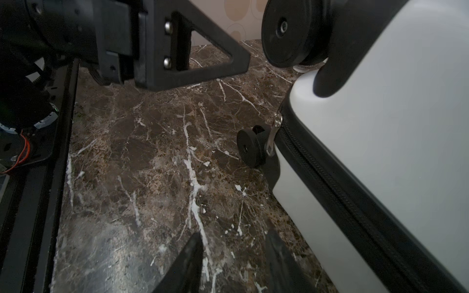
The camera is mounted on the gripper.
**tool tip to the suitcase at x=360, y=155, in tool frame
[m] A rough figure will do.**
0.08m to the right, 0.04m up and 0.03m forward

